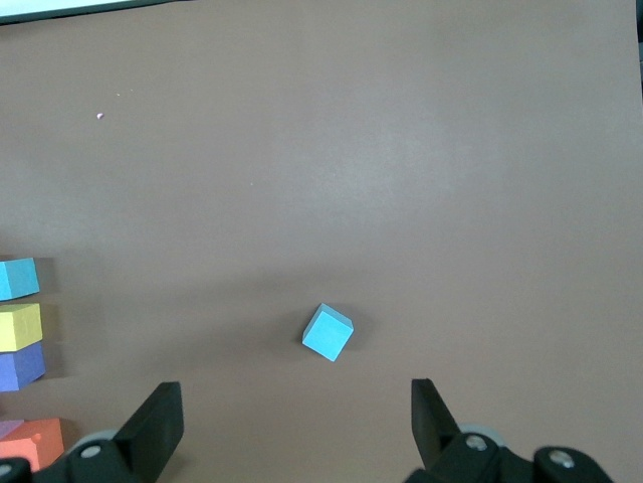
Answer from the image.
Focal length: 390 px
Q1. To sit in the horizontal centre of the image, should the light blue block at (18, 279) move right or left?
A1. Right.

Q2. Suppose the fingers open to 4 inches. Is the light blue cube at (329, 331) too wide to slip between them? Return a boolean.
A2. False

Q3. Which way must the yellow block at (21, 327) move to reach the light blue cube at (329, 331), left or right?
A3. Right.

